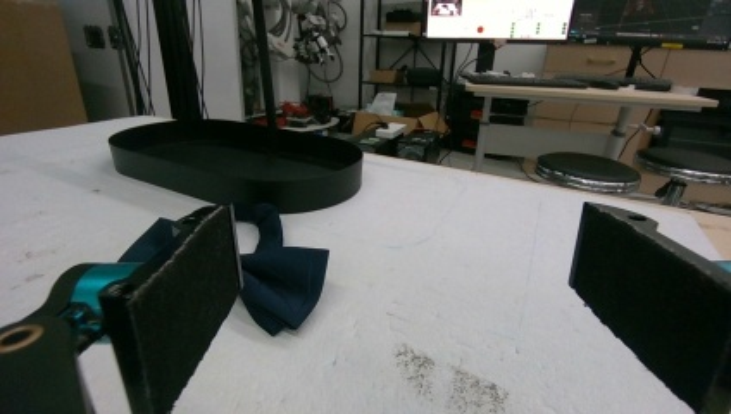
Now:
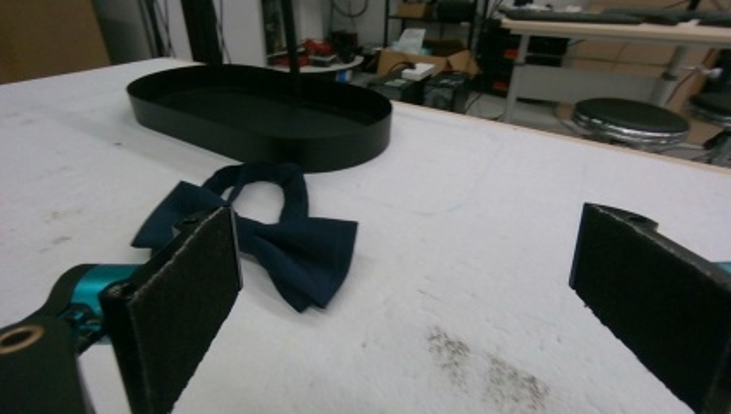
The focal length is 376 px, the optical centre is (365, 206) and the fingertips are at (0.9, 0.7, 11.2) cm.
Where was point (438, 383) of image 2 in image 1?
[405, 394]
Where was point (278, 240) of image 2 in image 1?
[253, 268]
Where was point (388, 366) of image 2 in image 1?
[358, 380]
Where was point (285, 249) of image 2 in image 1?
[259, 277]
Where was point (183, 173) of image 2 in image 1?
[160, 215]
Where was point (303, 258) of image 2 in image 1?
[276, 285]
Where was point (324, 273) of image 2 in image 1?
[297, 297]
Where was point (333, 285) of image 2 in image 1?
[305, 308]
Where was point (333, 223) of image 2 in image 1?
[306, 251]
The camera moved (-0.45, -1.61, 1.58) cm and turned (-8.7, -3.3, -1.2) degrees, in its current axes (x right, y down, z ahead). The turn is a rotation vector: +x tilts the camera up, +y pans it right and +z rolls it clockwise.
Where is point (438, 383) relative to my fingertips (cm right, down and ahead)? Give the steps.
In image 1: (405, 394)
Lens distortion: small
Corrected for the turn = (405, 394) rotated by (8.7, 3.3, 1.2) degrees = (421, 329)
Parallax in y = 329 - 383 = -54 px
Pixels from centre = 329 - 206 = 123 px
Depth = (focal length * move down - pixels from centre * move ahead) / parallax = (376 * (-1.61) - 123 * 1.58) / (-54) = (-605.36 - 194.34) / (-54) = -799.7 / (-54) = 14.8 cm
Right of the camera = (x - centre x) * depth / focal length = (438 - 365) * 14.8 / 376 = 2.9 cm
Down from the camera = (y - centre y) * depth / focal length = (383 - 206) * 14.8 / 376 = 7.0 cm
From the fingertips = (right, down, depth) - fingertips = (2.9, 7.0, 14.8) - (0.9, 0.7, 11.2) = (2.0, 6.3, 3.6) cm
Would closing now pinch that exact spot? no
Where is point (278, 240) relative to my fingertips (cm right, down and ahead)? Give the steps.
In image 1: (253, 268)
Lens distortion: small
Corrected for the turn = (253, 268) rotated by (8.7, 3.3, 1.2) degrees = (277, 208)
Parallax in y = 208 - 240 = -32 px
Pixels from centre = 208 - 206 = 2 px
Depth = (focal length * move down - pixels from centre * move ahead) / parallax = (376 * (-1.61) - 2 * 1.58) / (-32) = (-605.36 - 3.16) / (-32) = -608.52 / (-32) = 19.0 cm
Right of the camera = (x - centre x) * depth / focal length = (278 - 365) * 19.0 / 376 = -4.4 cm
Down from the camera = (y - centre y) * depth / focal length = (240 - 206) * 19.0 / 376 = 1.7 cm
From the fingertips = (right, down, depth) - fingertips = (-4.4, 1.7, 19.0) - (0.9, 0.7, 11.2) = (-5.3, 1.0, 7.8) cm
Would closing now pinch that exact spot? no
